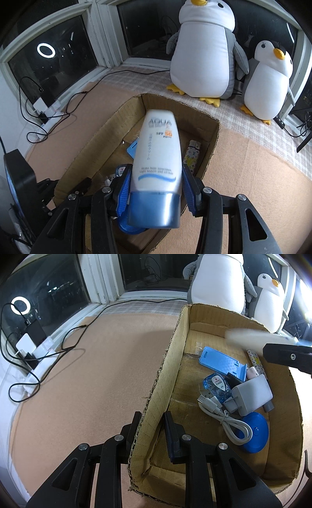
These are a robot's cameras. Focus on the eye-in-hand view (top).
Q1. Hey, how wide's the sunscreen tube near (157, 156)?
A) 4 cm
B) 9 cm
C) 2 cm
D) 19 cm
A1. A)

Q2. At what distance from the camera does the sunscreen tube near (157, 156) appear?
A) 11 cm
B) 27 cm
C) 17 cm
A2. A)

